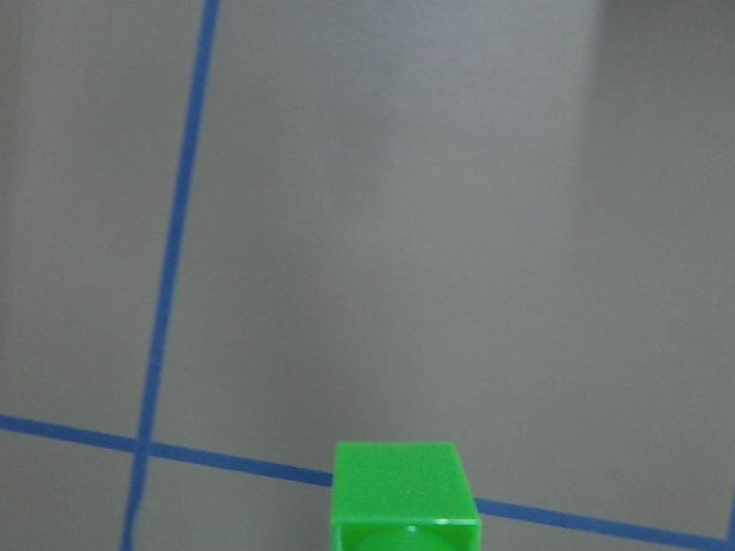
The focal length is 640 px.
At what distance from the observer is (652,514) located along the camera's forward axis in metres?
0.431

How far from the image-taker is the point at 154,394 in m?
0.425

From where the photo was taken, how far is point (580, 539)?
43.1 cm

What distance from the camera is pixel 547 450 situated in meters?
0.429

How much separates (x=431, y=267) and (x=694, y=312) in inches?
6.90

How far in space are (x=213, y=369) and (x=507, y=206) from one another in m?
0.224

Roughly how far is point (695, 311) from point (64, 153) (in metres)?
0.431

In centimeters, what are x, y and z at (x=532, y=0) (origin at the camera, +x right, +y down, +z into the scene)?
(10.8, -18.0, 42.0)

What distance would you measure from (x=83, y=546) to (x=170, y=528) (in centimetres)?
6.1

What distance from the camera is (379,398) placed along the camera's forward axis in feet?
1.401

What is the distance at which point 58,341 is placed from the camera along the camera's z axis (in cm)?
42.4

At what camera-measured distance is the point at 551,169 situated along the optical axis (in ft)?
1.389

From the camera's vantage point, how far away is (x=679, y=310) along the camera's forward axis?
427 mm

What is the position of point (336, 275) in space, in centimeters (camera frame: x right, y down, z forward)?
(-2.1, 0.0, 42.4)

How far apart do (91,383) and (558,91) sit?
14.40 inches

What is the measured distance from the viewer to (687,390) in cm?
42.9

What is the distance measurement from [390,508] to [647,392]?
1.112 ft

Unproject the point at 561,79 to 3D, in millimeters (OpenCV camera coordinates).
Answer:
(127, -129, 422)
